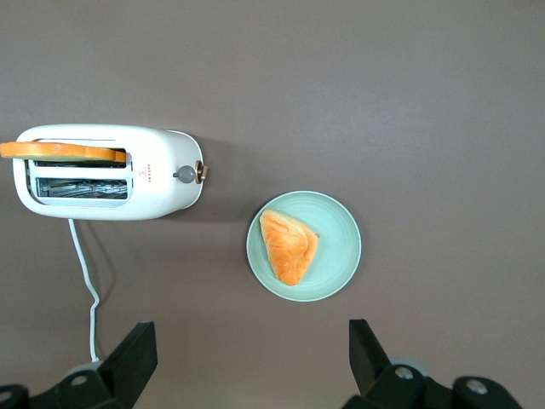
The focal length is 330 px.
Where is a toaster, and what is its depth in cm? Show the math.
Pixel: (157, 182)
Endpoints: (110, 125), (110, 220)
Size in pixels = 220 - 125 = 95 px
Actual size ~ 12.6 cm
Depth = focal length * actual size / size in pixels = 330 * 12.6 / 95 = 43.8 cm
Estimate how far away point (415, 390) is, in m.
0.086
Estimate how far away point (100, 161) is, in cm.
44.2
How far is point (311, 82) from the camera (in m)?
0.555
